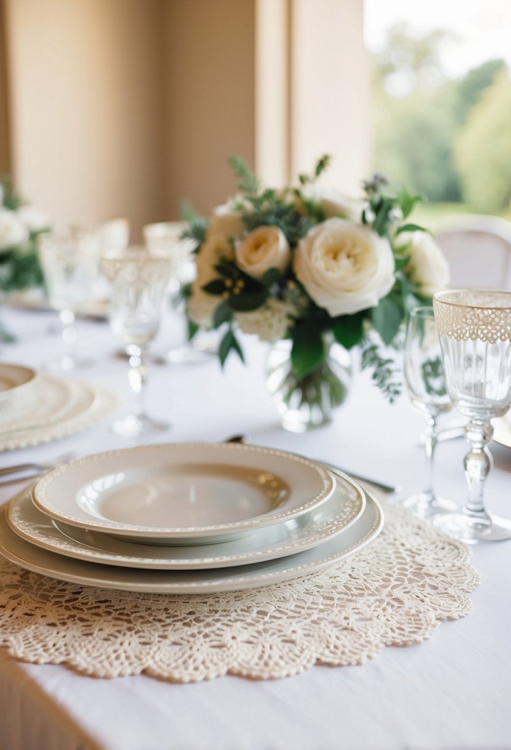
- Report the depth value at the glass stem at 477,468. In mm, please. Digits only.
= 967
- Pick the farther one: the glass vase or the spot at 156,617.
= glass vase
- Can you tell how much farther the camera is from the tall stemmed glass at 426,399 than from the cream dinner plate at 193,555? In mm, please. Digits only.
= 163
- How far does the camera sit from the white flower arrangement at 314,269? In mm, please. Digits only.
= 1132
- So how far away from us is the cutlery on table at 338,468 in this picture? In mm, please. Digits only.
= 1095
